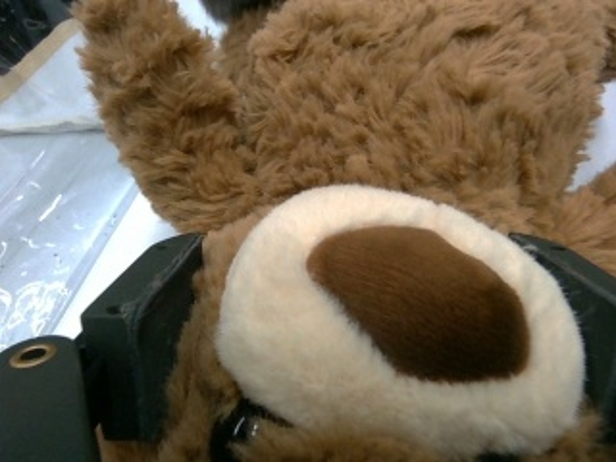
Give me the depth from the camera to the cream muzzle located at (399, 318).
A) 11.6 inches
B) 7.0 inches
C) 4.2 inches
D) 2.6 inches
D
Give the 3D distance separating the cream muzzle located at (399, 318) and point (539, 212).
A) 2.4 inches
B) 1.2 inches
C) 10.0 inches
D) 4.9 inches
A
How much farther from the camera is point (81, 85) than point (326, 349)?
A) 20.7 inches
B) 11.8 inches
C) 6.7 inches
B
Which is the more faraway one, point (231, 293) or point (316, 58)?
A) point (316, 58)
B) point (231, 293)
A
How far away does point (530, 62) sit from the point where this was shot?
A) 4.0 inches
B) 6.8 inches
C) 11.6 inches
A
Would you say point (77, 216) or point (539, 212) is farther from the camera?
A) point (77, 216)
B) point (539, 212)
A
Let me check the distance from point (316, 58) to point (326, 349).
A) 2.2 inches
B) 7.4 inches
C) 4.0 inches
C
